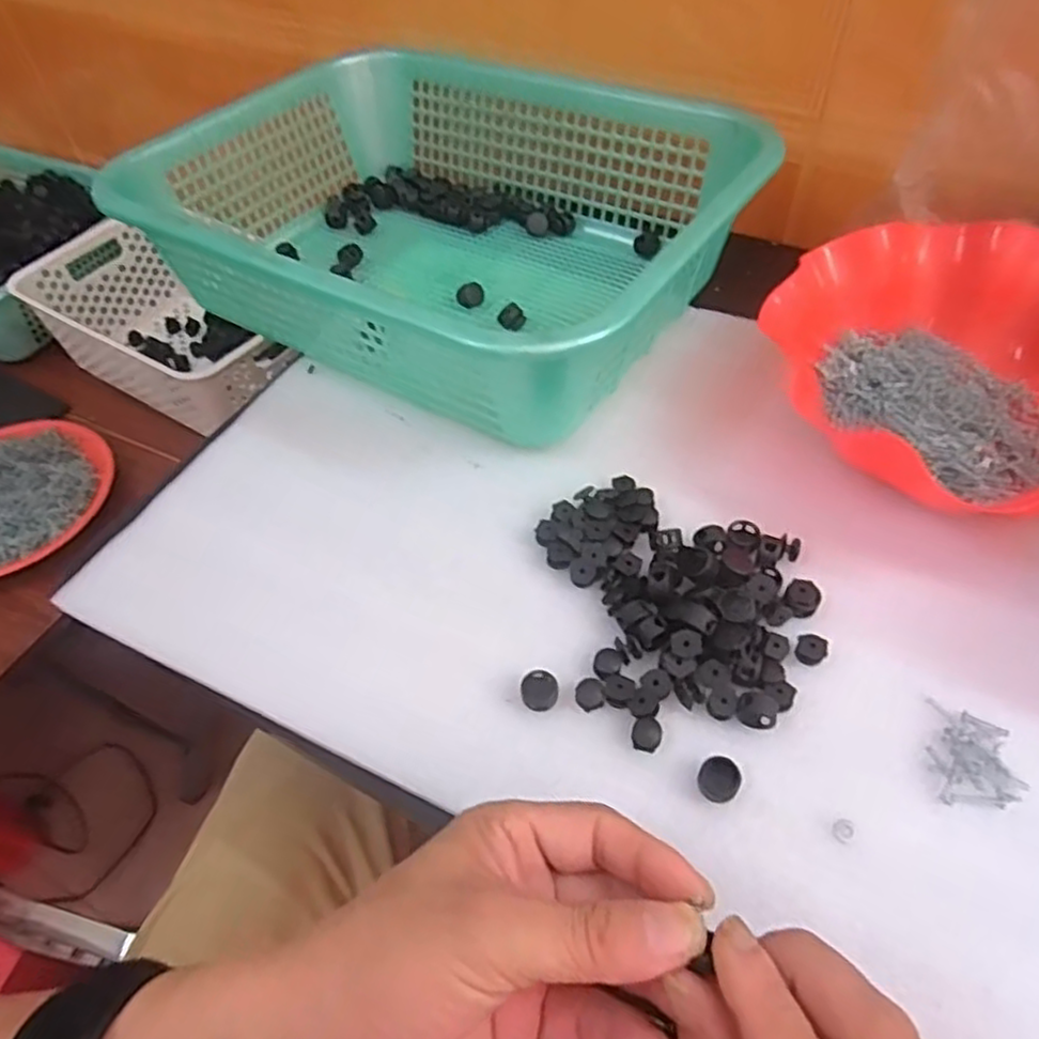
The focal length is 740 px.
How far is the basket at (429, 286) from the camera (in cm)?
50.8
